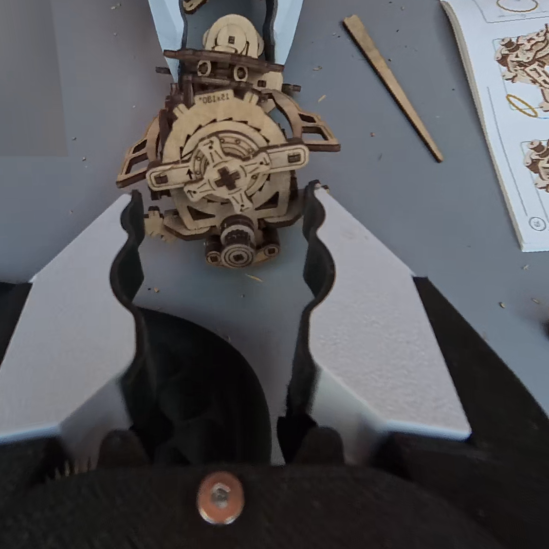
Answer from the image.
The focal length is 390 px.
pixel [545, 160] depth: 19 cm.
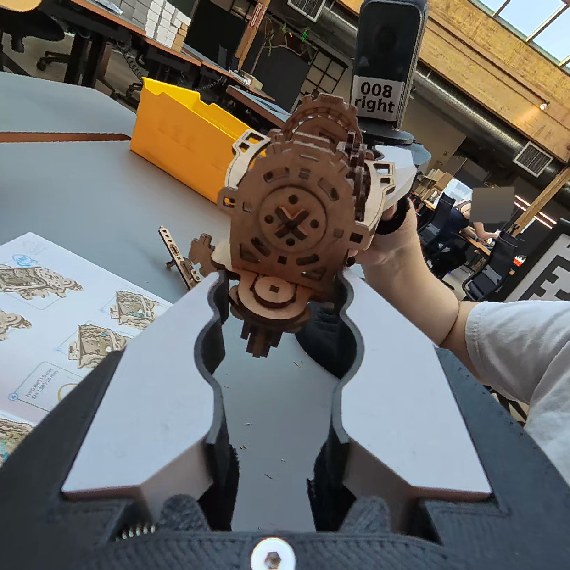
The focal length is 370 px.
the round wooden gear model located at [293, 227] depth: 13 cm.
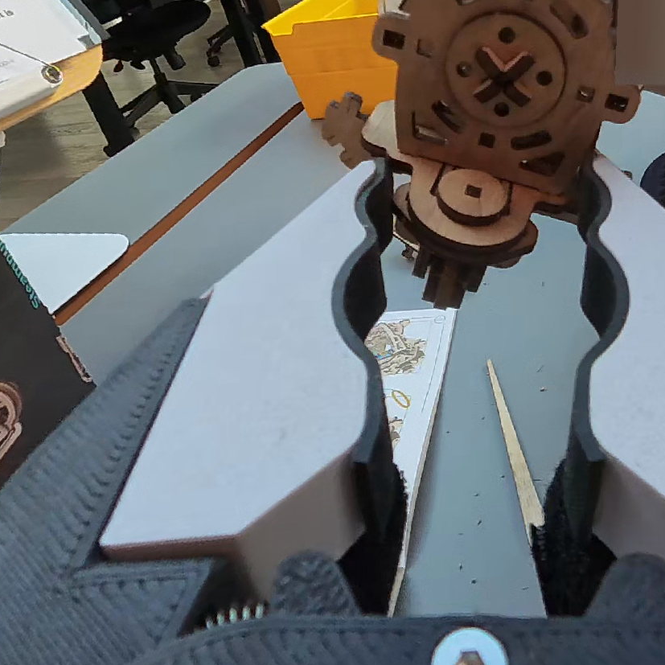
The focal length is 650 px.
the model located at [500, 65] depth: 12 cm.
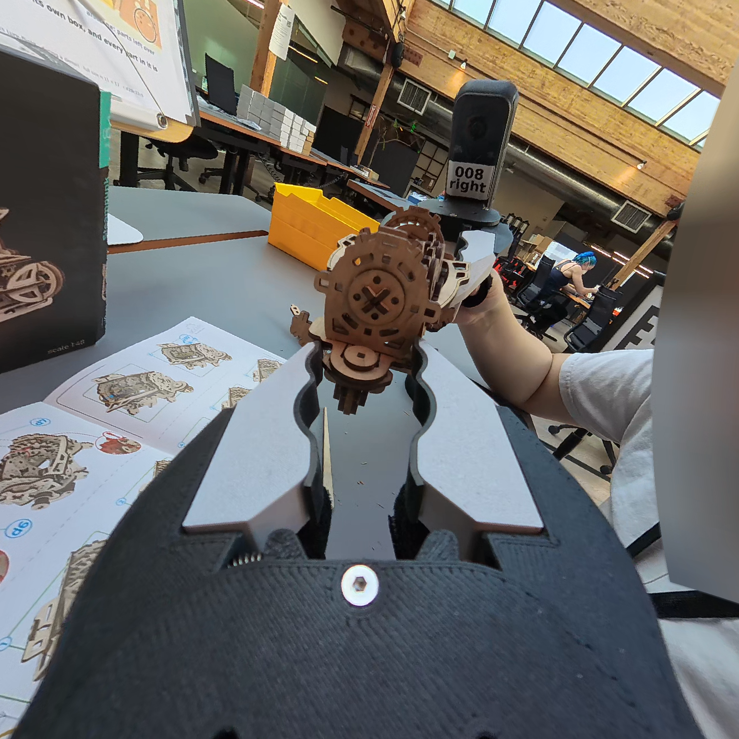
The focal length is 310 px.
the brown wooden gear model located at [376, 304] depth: 13 cm.
